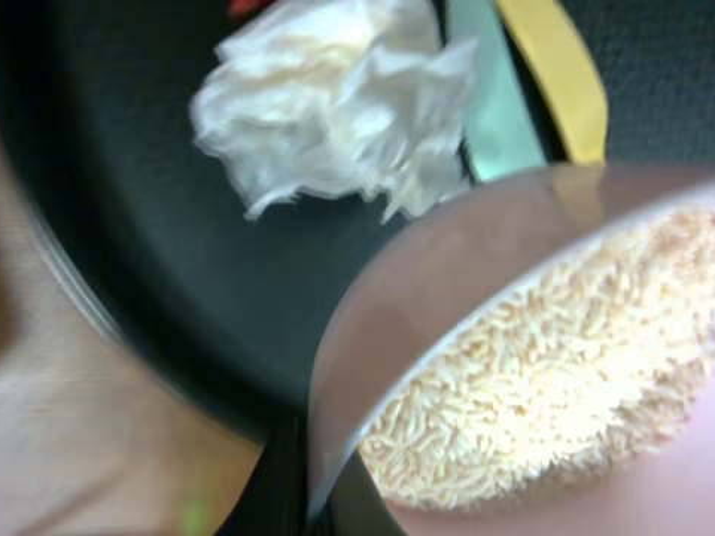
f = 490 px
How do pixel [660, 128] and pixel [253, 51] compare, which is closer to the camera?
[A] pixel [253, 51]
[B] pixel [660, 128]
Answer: A
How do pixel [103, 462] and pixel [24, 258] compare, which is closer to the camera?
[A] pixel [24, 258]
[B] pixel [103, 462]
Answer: A
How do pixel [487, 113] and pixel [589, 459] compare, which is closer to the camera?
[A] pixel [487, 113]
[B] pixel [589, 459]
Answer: B
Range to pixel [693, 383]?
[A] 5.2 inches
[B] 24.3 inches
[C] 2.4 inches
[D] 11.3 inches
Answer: A
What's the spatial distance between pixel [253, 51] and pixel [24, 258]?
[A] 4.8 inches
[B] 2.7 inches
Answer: A
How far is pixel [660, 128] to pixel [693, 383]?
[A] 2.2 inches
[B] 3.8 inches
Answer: B
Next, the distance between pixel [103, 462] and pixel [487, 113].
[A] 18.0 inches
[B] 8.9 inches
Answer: B
